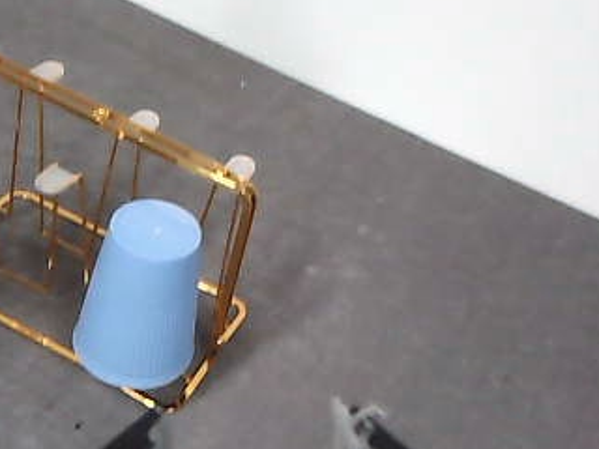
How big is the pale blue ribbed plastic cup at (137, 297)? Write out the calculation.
True size ≈ 12.1 cm
Endpoints: (130, 385), (146, 199)
Size in pixels = sqrt((146 - 130)^2 + (385 - 199)^2) = 187 px
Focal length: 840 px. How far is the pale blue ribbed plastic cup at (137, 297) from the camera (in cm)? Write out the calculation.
Distance = focal length * true size / size in pixels = 840 * 12.1 / 187 = 54.4 cm
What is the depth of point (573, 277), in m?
0.799
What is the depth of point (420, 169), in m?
0.869
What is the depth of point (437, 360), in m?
0.685
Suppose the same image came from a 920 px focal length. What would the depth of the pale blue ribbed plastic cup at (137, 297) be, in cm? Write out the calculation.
Distance = focal length * true size / size in pixels = 920 * 12.1 / 187 = 59.5 cm
